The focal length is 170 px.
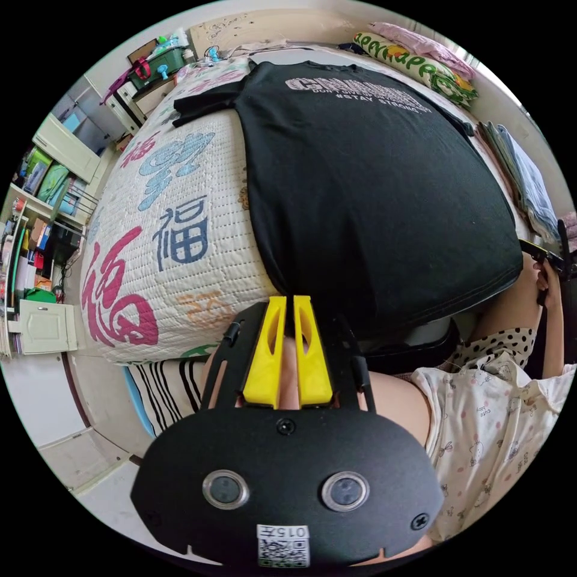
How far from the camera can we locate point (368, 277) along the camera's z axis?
221 millimetres

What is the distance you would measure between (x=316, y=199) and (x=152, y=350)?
48.6 cm

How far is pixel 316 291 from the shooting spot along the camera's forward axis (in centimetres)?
23.2

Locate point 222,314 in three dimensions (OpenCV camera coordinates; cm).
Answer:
(-12.0, 3.4, 28.3)

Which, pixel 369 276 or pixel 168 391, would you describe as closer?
pixel 369 276

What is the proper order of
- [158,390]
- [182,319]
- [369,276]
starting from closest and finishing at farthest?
1. [369,276]
2. [182,319]
3. [158,390]

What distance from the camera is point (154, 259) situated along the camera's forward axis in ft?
0.804

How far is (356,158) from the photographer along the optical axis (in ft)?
0.781

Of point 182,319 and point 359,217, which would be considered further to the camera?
point 182,319

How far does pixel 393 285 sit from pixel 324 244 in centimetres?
11.7

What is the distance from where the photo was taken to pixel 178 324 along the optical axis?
0.280m

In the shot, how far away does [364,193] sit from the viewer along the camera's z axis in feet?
0.756

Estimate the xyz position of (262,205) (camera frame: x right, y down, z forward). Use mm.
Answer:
(-43, -135, 236)

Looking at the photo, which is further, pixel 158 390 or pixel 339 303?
pixel 158 390

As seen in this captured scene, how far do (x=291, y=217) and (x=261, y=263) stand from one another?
0.081 metres

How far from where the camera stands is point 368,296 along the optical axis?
222 millimetres

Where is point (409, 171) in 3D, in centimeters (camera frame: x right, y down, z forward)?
(23.6, -24.5, 23.2)

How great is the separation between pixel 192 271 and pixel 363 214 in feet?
0.928

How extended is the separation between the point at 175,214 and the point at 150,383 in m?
0.601

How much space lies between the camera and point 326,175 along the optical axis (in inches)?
9.33

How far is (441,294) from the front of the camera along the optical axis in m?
0.212

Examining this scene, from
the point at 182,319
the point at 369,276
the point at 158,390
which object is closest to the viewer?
the point at 369,276

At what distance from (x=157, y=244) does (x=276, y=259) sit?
0.756 ft
